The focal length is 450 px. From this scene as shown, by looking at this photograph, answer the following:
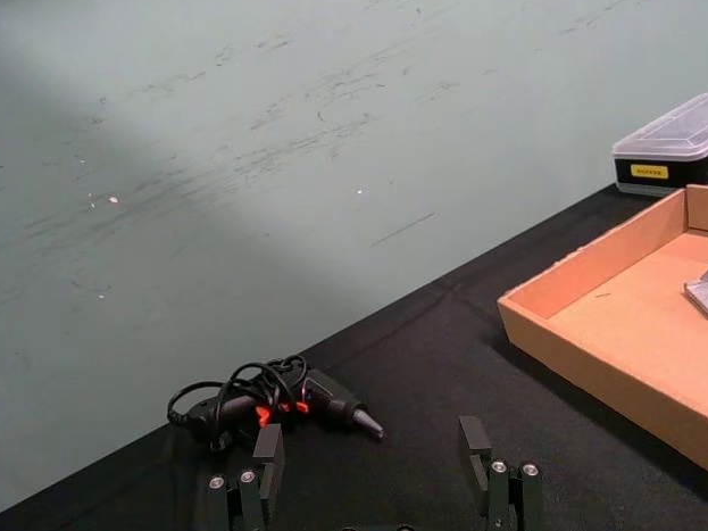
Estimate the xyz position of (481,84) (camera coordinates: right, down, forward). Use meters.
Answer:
(0.202, -0.288, 0.705)

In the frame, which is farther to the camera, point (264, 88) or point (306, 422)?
point (264, 88)

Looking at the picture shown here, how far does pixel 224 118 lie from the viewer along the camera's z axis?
2.003 feet

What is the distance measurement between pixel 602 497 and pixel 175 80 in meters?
0.618

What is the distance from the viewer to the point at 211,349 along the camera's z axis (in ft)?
2.347

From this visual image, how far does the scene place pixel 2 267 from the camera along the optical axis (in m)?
0.590

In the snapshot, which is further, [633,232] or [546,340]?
[633,232]

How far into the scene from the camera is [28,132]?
54.9cm

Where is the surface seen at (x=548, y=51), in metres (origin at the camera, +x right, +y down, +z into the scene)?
(0.318, -0.350, 0.722)

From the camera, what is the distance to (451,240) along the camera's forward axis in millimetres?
783

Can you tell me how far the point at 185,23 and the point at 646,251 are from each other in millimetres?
577

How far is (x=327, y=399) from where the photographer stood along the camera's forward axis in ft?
1.068

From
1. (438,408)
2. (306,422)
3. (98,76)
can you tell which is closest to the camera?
(438,408)

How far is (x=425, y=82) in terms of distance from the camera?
0.678m

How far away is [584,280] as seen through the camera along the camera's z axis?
350 mm

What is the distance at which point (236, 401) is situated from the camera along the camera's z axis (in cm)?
33.8

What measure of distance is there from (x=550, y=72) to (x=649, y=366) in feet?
2.026

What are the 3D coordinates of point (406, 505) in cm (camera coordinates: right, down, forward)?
(3.0, 13.6, 25.5)

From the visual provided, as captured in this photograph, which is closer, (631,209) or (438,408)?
(438,408)

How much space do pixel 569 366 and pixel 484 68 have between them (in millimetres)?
565

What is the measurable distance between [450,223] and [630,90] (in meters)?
0.410

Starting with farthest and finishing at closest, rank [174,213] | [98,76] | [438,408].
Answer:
[174,213] > [98,76] > [438,408]

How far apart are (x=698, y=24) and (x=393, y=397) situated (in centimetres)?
91.3
